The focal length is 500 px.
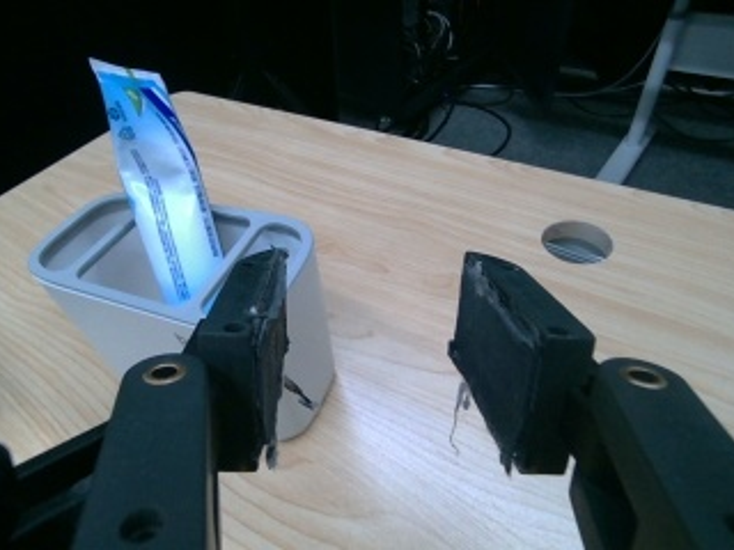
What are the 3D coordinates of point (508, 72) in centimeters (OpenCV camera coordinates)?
(53.7, -78.0, 195.1)

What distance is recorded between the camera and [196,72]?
126.0 cm

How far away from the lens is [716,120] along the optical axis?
5.496ft

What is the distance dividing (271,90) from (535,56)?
806 mm

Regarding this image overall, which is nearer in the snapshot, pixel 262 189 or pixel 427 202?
pixel 427 202

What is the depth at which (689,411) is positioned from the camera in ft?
0.210

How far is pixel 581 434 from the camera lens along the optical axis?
0.244 ft

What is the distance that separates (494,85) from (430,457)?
1.937 meters

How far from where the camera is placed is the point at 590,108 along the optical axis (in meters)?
1.785

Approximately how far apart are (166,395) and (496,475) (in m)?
0.244

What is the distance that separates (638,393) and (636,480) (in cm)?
1.3

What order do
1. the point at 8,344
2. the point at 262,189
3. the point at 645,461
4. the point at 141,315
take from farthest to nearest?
the point at 262,189 → the point at 8,344 → the point at 141,315 → the point at 645,461

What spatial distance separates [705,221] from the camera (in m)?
0.395

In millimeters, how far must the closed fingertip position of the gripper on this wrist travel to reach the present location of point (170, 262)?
175

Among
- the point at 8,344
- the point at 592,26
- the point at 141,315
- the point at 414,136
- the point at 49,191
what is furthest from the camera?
the point at 592,26

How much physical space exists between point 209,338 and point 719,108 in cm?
209.9

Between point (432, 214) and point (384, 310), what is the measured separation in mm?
113

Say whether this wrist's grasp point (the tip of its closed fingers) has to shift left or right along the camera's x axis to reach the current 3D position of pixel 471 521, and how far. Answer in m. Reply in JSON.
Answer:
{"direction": "right", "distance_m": 0.051}

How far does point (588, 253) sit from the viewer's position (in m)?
0.394

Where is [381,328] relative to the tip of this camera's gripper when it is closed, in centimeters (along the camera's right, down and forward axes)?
(0.9, 3.0, 23.1)

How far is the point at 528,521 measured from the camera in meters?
0.252

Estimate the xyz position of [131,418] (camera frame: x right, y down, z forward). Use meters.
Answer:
(-0.029, 0.017, 0.058)

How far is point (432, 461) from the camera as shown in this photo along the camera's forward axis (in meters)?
0.276

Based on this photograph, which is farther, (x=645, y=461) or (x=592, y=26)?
(x=592, y=26)

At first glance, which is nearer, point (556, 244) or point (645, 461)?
point (645, 461)

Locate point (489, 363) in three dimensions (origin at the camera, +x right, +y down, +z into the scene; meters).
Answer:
(0.021, 0.016, 0.090)

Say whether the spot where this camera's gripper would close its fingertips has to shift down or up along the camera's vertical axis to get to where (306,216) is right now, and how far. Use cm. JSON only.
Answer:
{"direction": "up", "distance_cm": 5.8}
